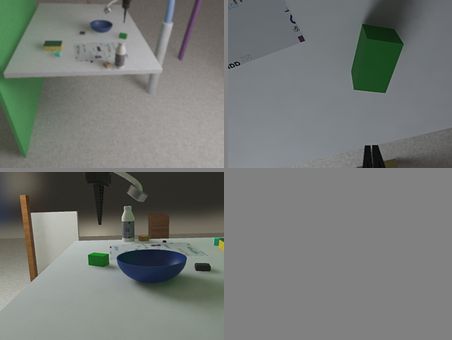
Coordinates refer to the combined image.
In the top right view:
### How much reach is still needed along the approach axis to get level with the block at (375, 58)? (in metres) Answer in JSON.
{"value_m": 0.080}

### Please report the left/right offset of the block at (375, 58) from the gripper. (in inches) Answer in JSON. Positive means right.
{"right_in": 0.4}

